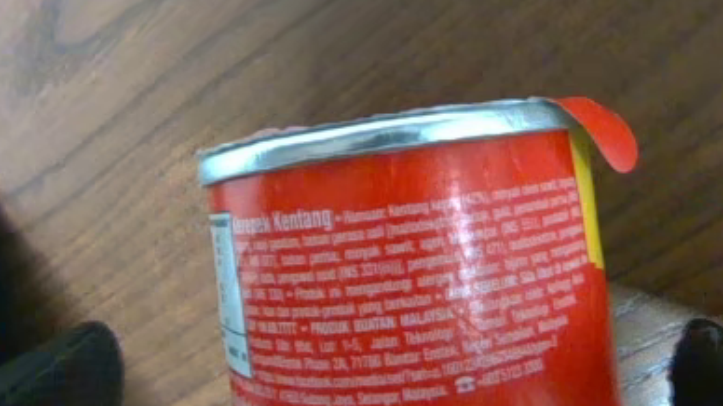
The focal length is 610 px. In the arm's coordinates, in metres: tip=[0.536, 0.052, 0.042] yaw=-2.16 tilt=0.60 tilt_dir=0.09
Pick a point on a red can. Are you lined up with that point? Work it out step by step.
Red can: at (407, 237)
Spot straight below the gripper: (386, 370)
Error right in the image ≈ 0.010 m
Error up in the image ≈ 0.023 m
Image right, in the arm's axes = (cos(yaw), sin(yaw)) = (cos(-2.16), sin(-2.16)) = (-0.556, -0.831)
Image up, in the arm's axes = (-sin(yaw), cos(yaw)) = (0.831, -0.556)
Move = error right × image right + error up × image up = 0.010 × (-0.556, -0.831) + 0.023 × (0.831, -0.556) = (0.014, -0.021) m
Goal = tip + move = (0.536, 0.052) + (0.014, -0.021) = (0.550, 0.031) m
Distance to move = √(0.014² + (-0.021)²) = 0.025 m
Lined up (within 0.02 m)? 0.025 ≥ 0.02, so no
